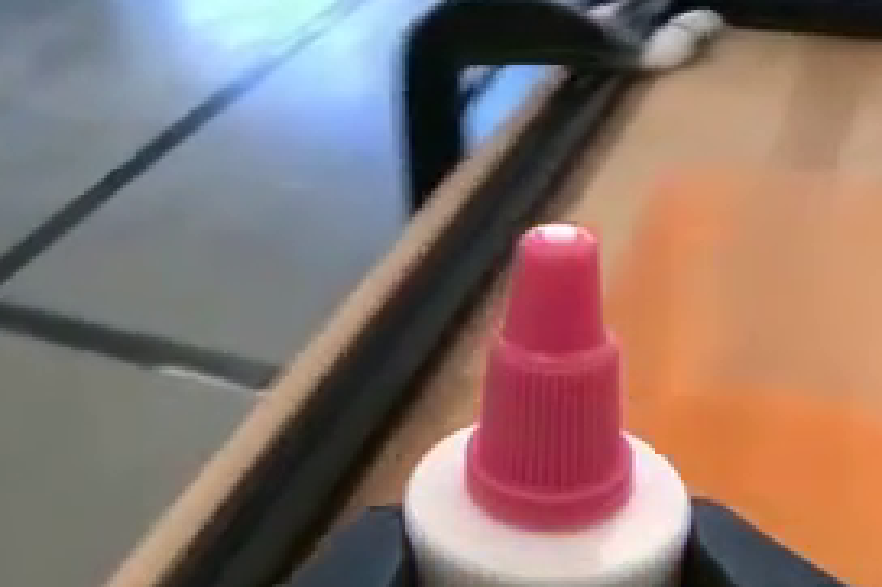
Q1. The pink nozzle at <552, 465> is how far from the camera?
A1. roughly 9.1 centimetres

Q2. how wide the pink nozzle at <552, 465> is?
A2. roughly 1.1 centimetres

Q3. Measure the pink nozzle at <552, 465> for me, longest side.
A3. roughly 2.7 centimetres

